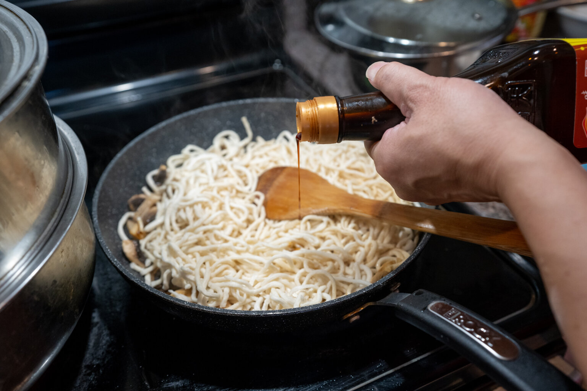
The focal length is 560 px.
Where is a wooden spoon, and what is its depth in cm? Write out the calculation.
Location: (379, 209)
Edges: (257, 186), (527, 244)
Span in pixels = √((527 - 257)² + (244 - 186)²) = 276 px
Physical span ≈ 23.9 cm
Depth = focal length × physical span / span in pixels = 560 × 23.9 / 276 = 48.5 cm
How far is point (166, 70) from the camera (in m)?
0.70
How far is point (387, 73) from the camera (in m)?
0.37
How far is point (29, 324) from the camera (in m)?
0.34
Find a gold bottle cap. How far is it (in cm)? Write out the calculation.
Location: (318, 119)
Edges: (313, 98), (323, 143)
Span in pixels = √((323 - 313)² + (143 - 98)²) = 46 px
Physical span ≈ 3.0 cm
Depth = focal length × physical span / span in pixels = 560 × 3.0 / 46 = 36.5 cm
